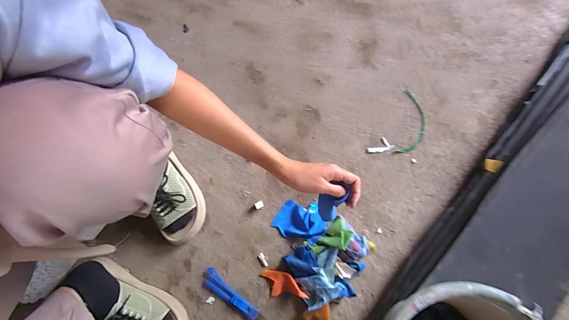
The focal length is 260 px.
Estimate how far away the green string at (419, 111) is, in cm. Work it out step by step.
Edge pixels: (410, 88), (398, 153)
Actual span ≈ 15.5 cm
Apparent span = √((410 - 398)² + (153 - 88)²) = 66 px
Distance from the camera = focal length · actual span / apparent span = 260 · 15.5 / 66 = 61.1 cm
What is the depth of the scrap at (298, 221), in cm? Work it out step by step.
Edge pixels: (270, 223), (326, 223)
Actual span ≈ 12.0 cm
Apparent span = 326 - 270 = 56 px
Distance from the camera = focal length · actual span / apparent span = 260 · 12.0 / 56 = 55.7 cm
